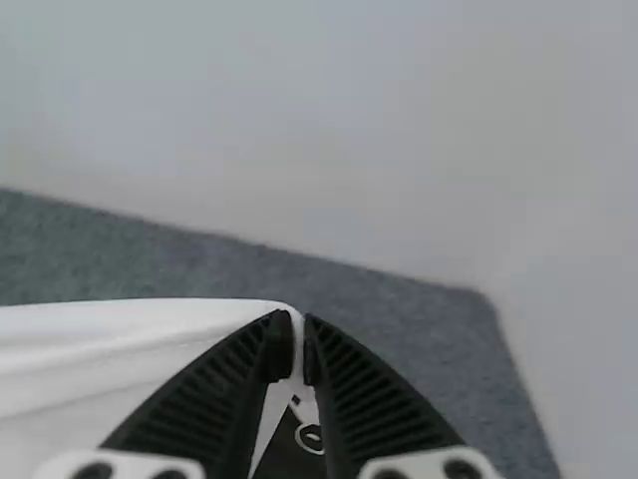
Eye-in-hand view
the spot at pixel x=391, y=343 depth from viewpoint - 0.533 meters
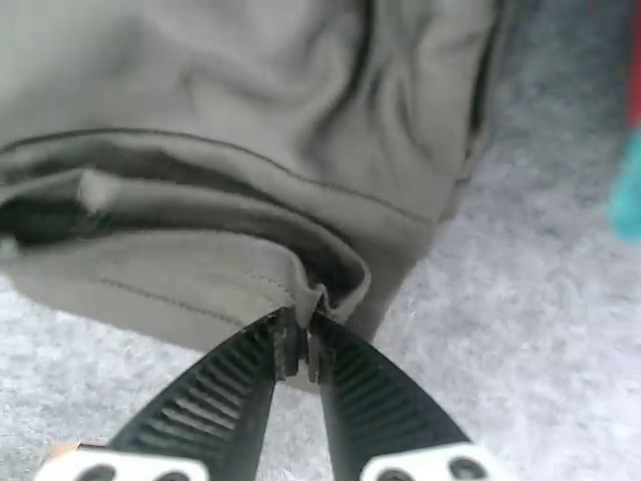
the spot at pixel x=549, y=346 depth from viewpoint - 0.153 meters
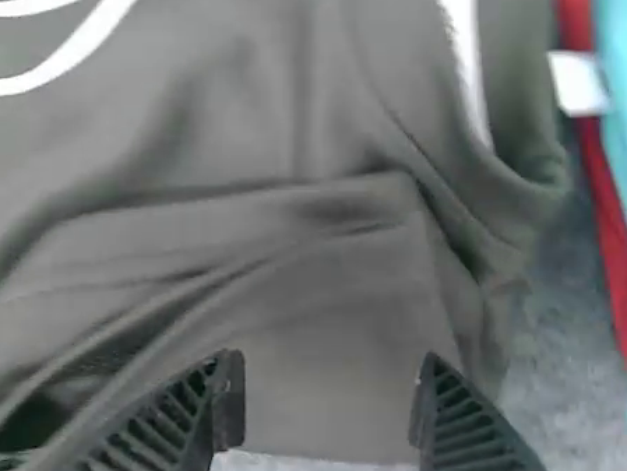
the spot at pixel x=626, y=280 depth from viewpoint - 0.170 meters
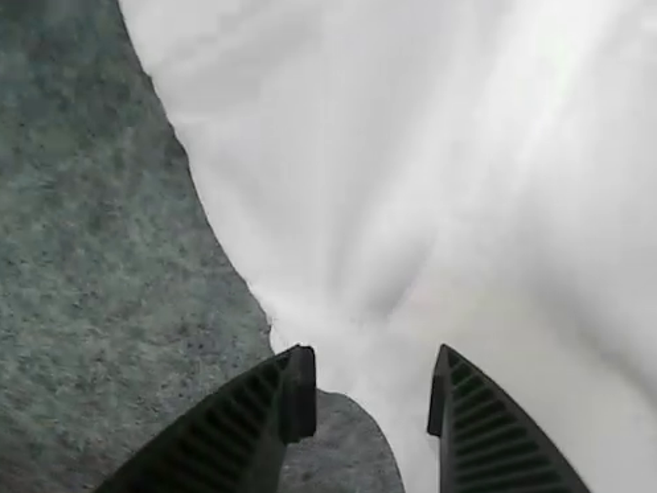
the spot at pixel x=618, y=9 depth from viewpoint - 0.121 meters
